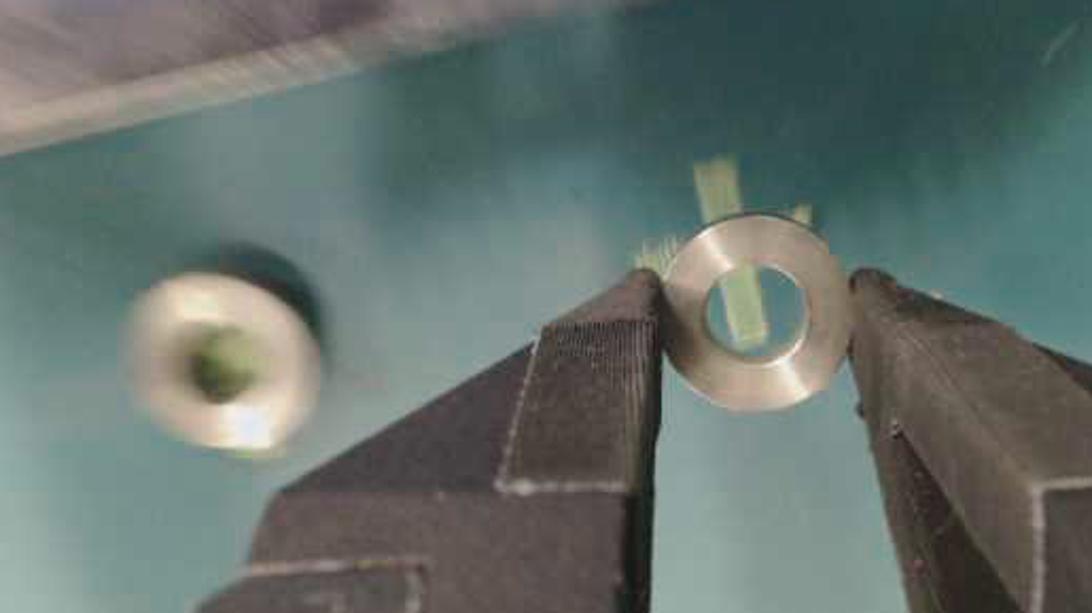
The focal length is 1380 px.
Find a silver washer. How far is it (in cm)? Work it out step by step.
Pixel: (736, 382)
Endpoints: (758, 215), (758, 410)
Size in pixels = 410 - 215 = 195 px
Real size ~ 2.3 cm
Distance = focal length * real size / size in pixels = 1380 * 2.3 / 195 = 16.3 cm
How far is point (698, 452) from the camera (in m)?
0.210
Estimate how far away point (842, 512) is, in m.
0.212
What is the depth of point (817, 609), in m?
0.214
